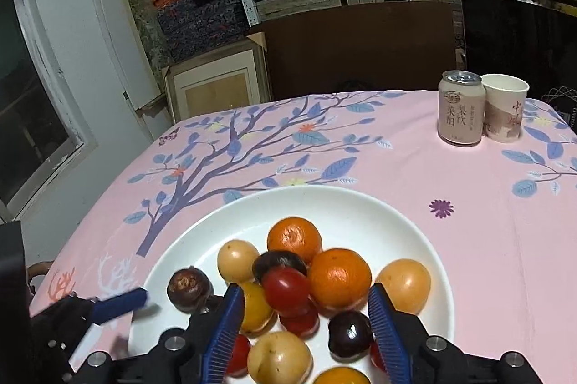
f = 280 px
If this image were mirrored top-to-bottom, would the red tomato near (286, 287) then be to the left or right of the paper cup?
left

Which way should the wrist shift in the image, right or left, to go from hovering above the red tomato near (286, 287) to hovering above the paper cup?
right

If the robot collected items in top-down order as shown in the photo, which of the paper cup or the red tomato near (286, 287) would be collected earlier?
the paper cup

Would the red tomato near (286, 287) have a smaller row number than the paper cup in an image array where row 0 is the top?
no

